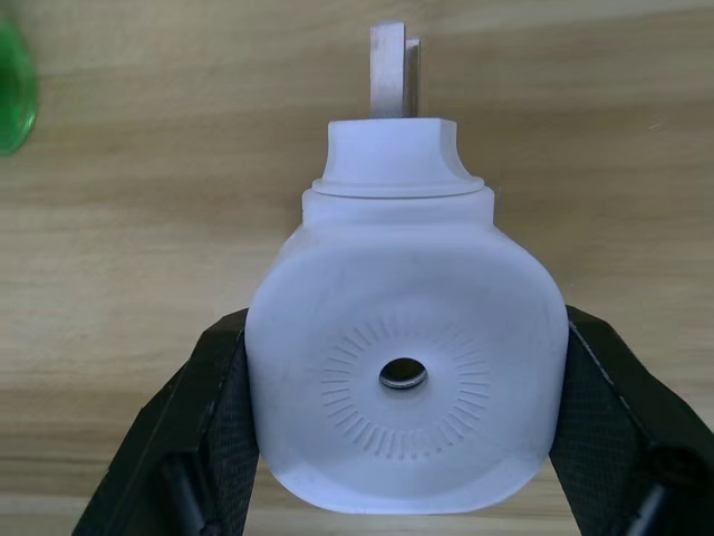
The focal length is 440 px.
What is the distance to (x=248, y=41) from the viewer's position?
104mm

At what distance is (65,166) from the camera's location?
0.116m

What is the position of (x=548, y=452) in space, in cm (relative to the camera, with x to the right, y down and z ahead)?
(3.8, 3.6, 8.5)

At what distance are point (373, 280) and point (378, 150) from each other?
0.022 meters

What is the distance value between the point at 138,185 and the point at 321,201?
67mm

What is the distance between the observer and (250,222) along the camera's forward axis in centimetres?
11.5

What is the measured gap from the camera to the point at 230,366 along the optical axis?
7.0 cm

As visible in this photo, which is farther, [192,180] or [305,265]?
[192,180]

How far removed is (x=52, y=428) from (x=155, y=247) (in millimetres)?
76

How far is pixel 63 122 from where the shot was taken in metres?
0.114

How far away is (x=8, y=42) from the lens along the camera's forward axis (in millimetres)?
108

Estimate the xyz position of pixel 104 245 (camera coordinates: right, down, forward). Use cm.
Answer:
(-7.1, -0.6, 12.1)

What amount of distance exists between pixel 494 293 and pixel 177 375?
0.054 meters

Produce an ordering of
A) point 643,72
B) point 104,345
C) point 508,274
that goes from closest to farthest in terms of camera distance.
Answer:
point 508,274 → point 643,72 → point 104,345

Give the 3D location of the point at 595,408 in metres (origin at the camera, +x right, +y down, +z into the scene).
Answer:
(0.038, 0.022, 0.068)

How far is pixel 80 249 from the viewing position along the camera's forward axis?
0.122 m

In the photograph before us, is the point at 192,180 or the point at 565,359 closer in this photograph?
the point at 565,359

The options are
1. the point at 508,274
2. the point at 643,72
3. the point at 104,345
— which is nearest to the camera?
the point at 508,274

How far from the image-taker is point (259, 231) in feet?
0.377

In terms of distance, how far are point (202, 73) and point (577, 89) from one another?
0.297 ft

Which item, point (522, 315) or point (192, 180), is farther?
point (192, 180)

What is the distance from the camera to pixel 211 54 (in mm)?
106

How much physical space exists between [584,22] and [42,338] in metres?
0.170
